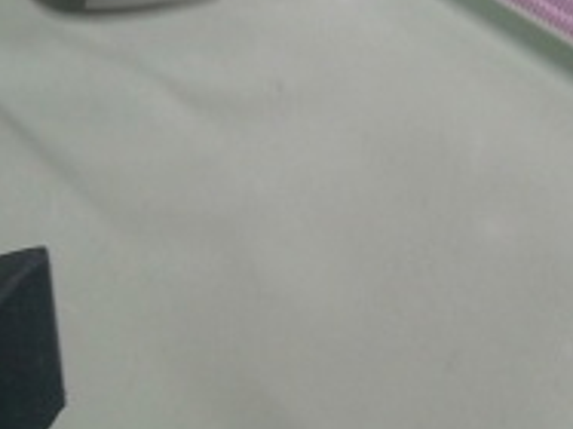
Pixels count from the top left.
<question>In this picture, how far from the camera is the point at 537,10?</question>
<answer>~28.6 cm.</answer>
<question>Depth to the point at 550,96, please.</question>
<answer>~25.3 cm.</answer>
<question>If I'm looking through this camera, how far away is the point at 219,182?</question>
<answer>~23.6 cm.</answer>
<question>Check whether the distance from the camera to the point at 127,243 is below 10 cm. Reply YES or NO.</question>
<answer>NO.</answer>
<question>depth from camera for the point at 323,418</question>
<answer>~18.6 cm.</answer>
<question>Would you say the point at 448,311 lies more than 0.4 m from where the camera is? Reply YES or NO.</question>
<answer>NO.</answer>
